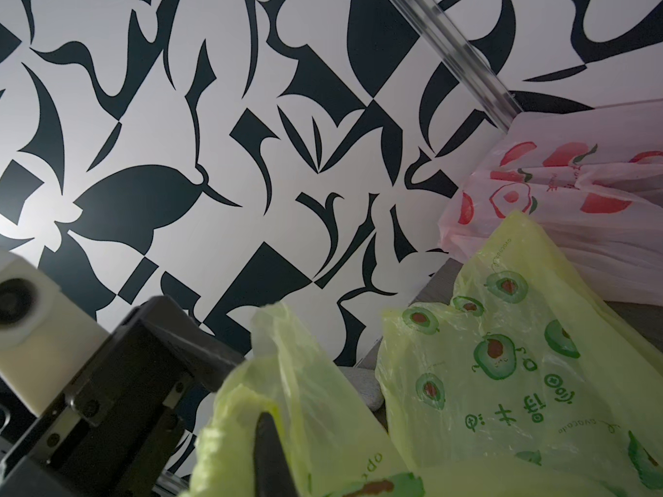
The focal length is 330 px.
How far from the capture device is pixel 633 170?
0.48 meters

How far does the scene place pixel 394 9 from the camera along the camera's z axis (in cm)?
60.8

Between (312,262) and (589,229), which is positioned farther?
(312,262)

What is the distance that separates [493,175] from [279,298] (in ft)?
1.46

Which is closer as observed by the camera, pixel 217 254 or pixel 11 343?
pixel 11 343

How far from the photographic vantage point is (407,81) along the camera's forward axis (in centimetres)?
64.8

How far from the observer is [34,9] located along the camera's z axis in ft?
1.40

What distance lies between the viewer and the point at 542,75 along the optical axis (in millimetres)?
600

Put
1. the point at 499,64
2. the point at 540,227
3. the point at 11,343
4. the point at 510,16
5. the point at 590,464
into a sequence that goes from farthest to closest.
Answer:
the point at 499,64, the point at 510,16, the point at 540,227, the point at 590,464, the point at 11,343

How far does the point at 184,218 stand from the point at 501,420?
54.7 cm

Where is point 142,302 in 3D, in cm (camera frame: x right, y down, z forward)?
(-37.4, 10.0, 58.8)

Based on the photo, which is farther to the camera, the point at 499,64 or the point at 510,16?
the point at 499,64

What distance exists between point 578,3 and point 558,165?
0.19m

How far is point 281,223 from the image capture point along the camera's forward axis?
64.2 cm

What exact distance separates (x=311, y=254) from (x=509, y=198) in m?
0.34

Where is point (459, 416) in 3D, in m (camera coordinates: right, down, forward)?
(0.156, 0.202, 0.470)

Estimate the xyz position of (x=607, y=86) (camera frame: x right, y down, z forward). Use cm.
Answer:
(37.6, -21.3, 55.0)

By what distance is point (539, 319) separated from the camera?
0.47 meters

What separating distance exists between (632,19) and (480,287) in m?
0.34

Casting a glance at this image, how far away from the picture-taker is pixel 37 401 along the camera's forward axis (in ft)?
0.46

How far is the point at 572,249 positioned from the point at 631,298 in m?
0.08

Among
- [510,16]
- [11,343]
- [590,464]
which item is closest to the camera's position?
[11,343]

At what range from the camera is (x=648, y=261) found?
1.433ft
